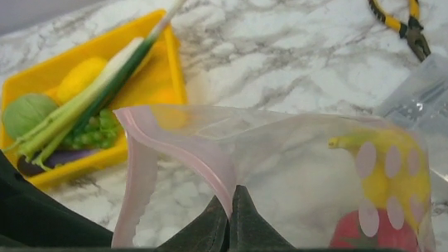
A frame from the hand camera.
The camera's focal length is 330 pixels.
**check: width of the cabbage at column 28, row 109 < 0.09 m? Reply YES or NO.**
YES

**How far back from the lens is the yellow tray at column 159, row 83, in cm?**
Around 60.0 cm

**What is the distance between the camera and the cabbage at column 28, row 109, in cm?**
Around 56.6 cm

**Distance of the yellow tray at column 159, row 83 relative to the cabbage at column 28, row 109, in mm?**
Around 231 mm

